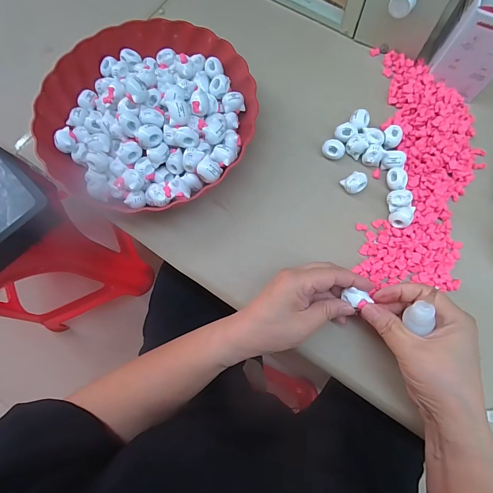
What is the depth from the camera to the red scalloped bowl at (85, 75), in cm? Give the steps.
Edges: (33, 115), (258, 115)
Physical size across the view ≈ 26.3 cm
Size in pixels = 258 − 33 = 225 px
Focal length ≈ 300 px
Distance = focal length × physical size ÷ size in pixels = 300 × 26.3 ÷ 225 = 35.1 cm
